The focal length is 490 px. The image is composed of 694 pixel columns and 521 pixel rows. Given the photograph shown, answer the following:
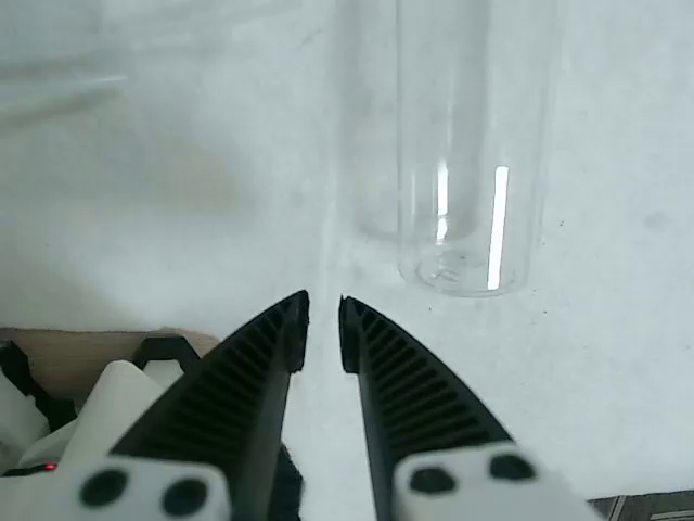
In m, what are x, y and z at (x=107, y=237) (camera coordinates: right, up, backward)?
(-0.080, 0.008, -0.157)

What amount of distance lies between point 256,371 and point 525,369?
0.129 m

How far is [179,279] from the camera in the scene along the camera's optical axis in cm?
16.5

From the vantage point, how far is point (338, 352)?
184mm

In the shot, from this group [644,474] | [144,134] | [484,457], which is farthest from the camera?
[644,474]

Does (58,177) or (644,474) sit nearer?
(58,177)

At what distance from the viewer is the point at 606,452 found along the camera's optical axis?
0.713 feet

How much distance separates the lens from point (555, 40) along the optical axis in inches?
5.92

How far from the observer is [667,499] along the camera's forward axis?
0.770 ft

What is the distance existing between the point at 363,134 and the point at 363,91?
12 mm

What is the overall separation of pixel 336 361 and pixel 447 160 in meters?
0.084

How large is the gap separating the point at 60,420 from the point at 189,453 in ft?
0.409

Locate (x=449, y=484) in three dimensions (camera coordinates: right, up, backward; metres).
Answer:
(0.014, -0.034, -0.075)

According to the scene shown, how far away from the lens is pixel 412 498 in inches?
2.86

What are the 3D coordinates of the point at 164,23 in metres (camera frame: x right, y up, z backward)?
(-0.054, 0.066, -0.136)

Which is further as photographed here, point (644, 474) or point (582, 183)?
point (644, 474)

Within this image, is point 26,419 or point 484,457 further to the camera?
point 26,419

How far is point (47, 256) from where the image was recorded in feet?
0.514

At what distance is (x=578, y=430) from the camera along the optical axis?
211 mm

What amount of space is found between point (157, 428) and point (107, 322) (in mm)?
95

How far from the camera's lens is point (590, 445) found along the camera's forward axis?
0.705ft

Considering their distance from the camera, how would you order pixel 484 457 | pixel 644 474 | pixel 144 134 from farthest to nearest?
pixel 644 474, pixel 144 134, pixel 484 457

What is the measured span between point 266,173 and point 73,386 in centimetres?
10.6
